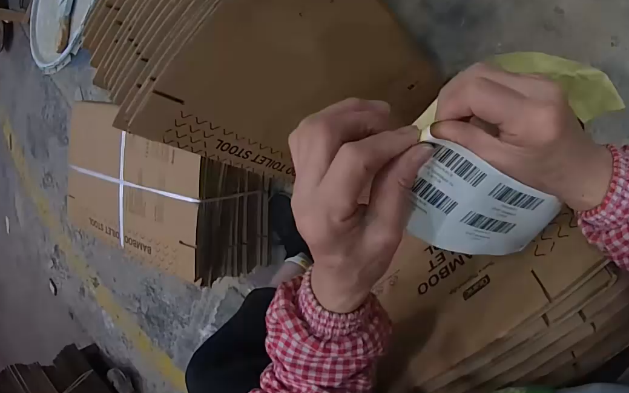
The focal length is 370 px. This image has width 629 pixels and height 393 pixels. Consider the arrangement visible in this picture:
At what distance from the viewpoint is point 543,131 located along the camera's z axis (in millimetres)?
165

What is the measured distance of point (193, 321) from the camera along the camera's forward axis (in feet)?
3.445

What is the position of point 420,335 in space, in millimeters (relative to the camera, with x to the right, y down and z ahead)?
(110, 153, 374)

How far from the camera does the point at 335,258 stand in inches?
8.49

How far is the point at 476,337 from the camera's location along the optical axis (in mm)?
316

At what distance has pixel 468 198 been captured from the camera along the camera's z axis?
226 millimetres

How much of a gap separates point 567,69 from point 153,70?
44.6 centimetres

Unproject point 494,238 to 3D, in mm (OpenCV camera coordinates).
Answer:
(135, 33, 258)

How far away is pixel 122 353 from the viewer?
1.261 m

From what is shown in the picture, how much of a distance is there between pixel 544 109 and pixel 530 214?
107 millimetres

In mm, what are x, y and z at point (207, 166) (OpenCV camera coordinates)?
(-201, -53, 675)

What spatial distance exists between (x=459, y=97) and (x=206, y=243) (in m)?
0.630

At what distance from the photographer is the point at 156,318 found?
44.38 inches

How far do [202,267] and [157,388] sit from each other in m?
0.865

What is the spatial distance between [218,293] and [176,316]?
0.223 meters

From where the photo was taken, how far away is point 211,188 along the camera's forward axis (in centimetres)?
70.9

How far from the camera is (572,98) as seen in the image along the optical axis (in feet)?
1.065
